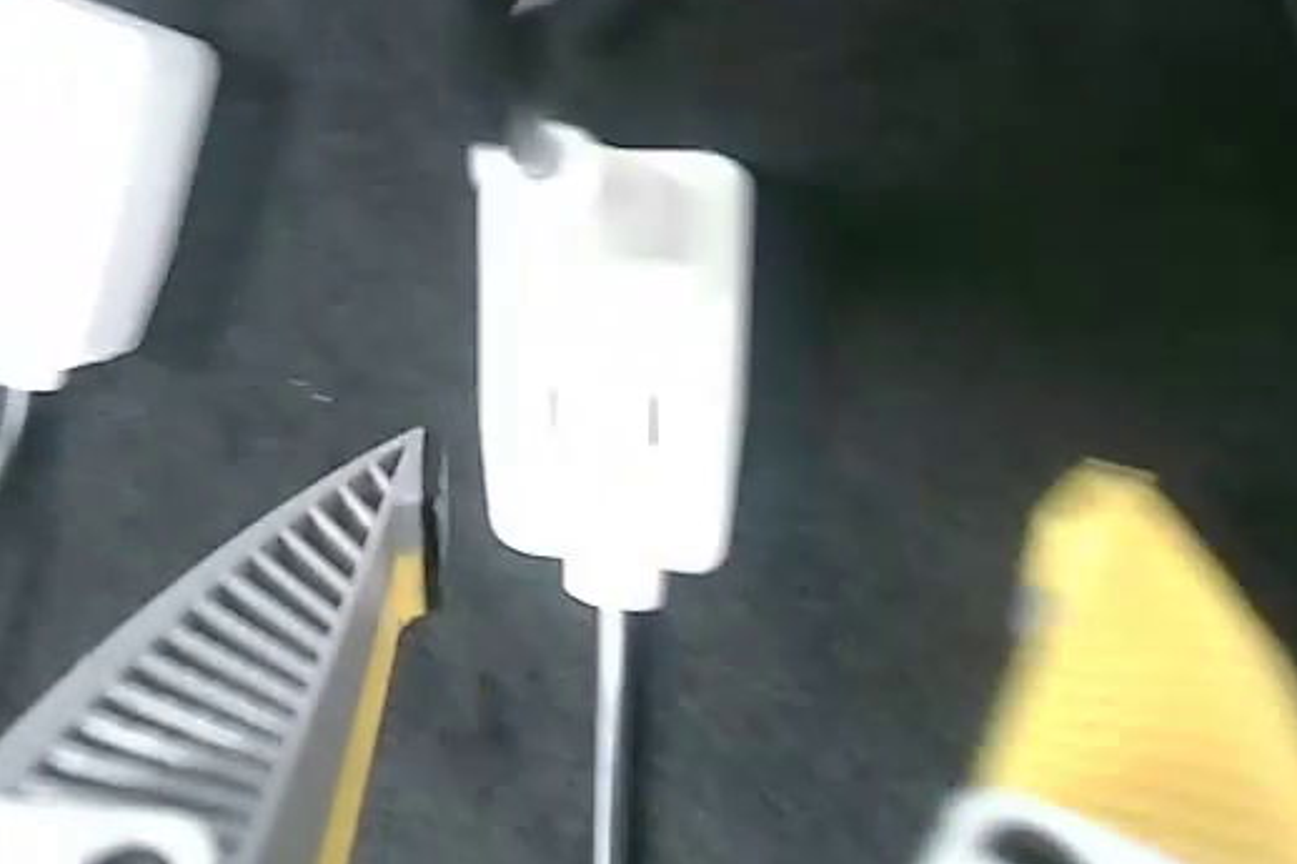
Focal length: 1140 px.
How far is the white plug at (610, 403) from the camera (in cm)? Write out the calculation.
Actual size: about 5.8 cm
Edges: (610, 149), (610, 607)
Apparent size = 607 - 149 = 458 px
Distance from the camera = focal length * actual size / apparent size = 1140 * 5.8 / 458 = 14.4 cm
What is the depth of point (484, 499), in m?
0.163
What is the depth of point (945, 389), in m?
0.144
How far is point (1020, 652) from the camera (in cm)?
14.4
